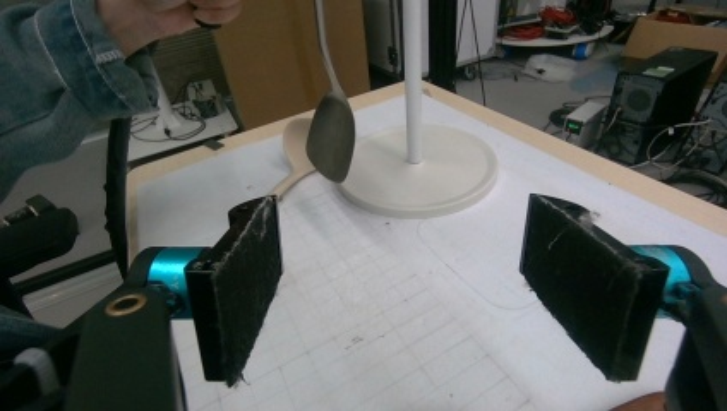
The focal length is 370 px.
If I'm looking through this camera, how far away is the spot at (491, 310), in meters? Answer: 0.311m
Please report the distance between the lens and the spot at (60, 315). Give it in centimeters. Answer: 121.1cm
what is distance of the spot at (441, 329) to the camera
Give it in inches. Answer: 11.9in
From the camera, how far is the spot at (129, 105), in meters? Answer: 0.337m
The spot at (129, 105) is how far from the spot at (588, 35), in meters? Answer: 2.923m
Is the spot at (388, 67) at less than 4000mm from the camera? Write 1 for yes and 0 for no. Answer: 1
